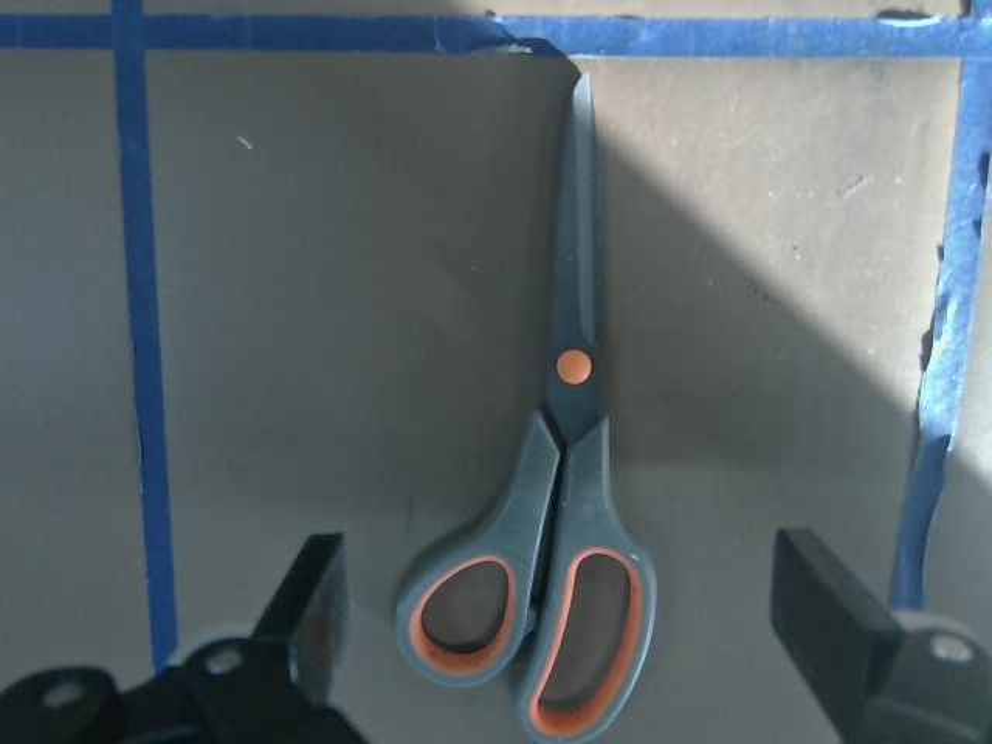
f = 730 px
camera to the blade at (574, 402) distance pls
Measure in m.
The camera is 0.214 metres from the blade at (574, 402).
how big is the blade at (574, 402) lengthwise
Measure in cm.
It's 10.4 centimetres long.
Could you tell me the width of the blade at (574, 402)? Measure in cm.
It measures about 1.3 centimetres.
